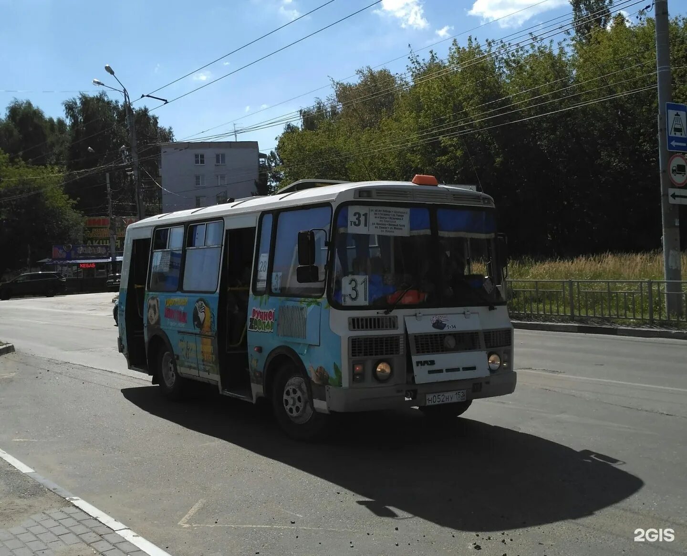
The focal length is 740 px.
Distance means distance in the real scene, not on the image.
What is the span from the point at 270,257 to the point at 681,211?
32.4m

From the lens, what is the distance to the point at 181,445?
7590 mm

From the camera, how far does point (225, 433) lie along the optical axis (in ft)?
26.8

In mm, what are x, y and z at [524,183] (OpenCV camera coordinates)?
(9931, -5181, 40469)

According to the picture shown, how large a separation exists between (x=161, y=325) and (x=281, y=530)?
5.75 metres

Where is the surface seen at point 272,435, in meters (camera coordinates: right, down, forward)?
(-0.76, 1.68, 7.90)

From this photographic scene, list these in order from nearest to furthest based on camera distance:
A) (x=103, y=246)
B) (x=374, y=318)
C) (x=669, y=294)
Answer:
(x=374, y=318) → (x=669, y=294) → (x=103, y=246)

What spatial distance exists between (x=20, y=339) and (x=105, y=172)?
58.4 m

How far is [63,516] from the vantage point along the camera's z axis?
17.2 feet

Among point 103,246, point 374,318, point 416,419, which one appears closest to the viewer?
point 374,318

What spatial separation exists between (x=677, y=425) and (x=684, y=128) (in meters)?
12.6

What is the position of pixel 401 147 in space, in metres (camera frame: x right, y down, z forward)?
(3.56, -7.99, 45.25)

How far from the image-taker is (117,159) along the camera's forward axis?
3002 inches

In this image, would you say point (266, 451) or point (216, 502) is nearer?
point (216, 502)

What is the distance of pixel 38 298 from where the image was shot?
5112 centimetres

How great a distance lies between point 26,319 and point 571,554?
1112 inches

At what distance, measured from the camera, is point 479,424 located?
796 centimetres

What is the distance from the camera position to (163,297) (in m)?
10.1

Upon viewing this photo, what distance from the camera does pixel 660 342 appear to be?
606 inches

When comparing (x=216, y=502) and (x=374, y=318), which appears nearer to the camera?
(x=216, y=502)

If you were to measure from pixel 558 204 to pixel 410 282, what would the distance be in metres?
36.0

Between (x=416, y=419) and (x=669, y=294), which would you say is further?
(x=669, y=294)

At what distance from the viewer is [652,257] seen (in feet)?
77.0
